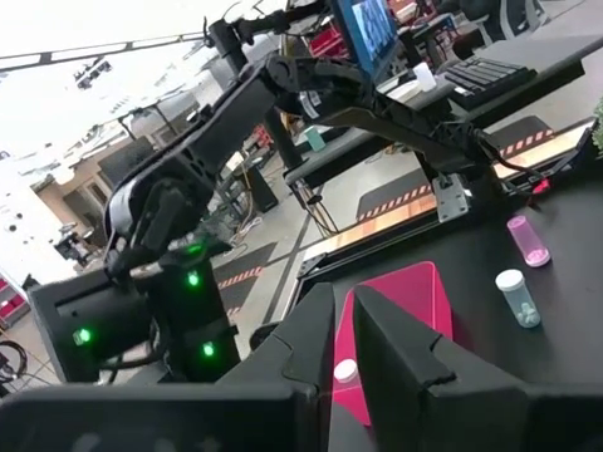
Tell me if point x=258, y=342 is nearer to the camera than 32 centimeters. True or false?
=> False.
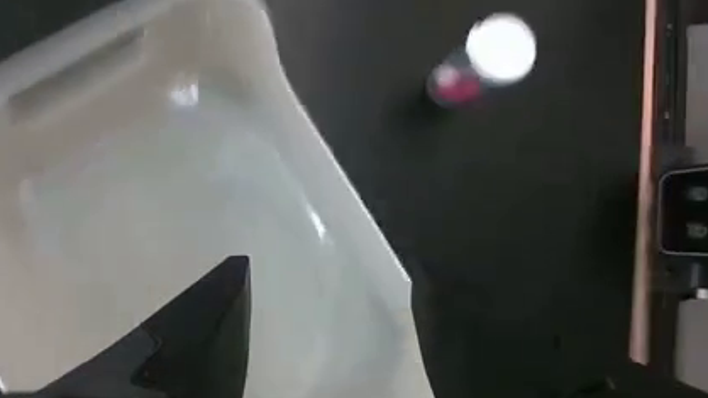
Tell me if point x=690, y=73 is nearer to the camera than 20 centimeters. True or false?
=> False.
